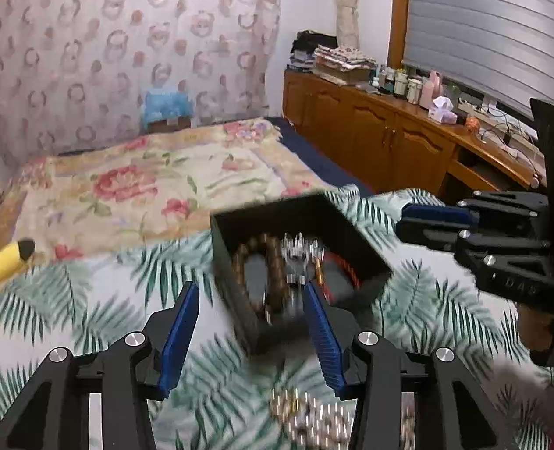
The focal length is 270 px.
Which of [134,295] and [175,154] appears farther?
[175,154]

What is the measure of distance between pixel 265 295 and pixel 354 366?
6.93 inches

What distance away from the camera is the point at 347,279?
0.27 meters

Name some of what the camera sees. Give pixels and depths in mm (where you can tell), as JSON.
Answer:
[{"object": "red-orange cord", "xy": [347, 268]}, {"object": "palm-leaf cloth", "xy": [47, 299], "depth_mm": 204}, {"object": "black box", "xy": [235, 224], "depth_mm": 267}, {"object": "floral blanket", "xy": [147, 180], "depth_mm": 919}]

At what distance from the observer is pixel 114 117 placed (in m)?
1.56

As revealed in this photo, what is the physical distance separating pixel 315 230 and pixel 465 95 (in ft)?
5.45

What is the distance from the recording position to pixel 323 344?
87 millimetres

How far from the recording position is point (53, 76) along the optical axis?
1119 mm

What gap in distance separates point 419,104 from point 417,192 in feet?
4.25

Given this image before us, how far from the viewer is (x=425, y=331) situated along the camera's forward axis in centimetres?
23.2

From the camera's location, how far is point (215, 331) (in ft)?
0.72

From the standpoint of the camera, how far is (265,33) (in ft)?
5.52

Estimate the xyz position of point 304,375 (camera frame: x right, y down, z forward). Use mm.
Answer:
(25, 123, 196)

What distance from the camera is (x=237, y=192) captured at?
2.913 ft

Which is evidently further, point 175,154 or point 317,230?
point 175,154

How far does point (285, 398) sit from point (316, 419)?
0.03 meters

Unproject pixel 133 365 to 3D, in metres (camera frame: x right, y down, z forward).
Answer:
(-0.039, 0.040, 0.060)
